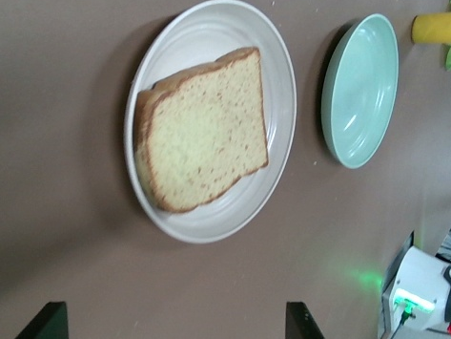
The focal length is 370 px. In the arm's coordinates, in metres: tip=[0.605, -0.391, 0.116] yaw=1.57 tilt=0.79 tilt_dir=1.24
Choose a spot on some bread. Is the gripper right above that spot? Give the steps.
Bread: pixel (199, 121)
Where the gripper would land: (57, 220)
Error right in the image ≈ 0.119 m
Error up in the image ≈ 0.052 m
Image right, in the arm's axes = (cos(yaw), sin(yaw)) = (cos(1.57), sin(1.57)) = (0.001, 1.000)
Image up, in the arm's axes = (-sin(yaw), cos(yaw)) = (-1.000, 0.001)
Move = error right × image right + error up × image up = 0.119 × (0.001, 1.000) + 0.052 × (-1.000, 0.001) = (-0.052, 0.119) m
Goal = tip + move = (0.605, -0.391) + (-0.052, 0.119) = (0.553, -0.272) m
Length of the move = √((-0.052)² + 0.119²) = 0.130 m
Lined up (within 0.02 m)? 0.130 ≥ 0.02, so no
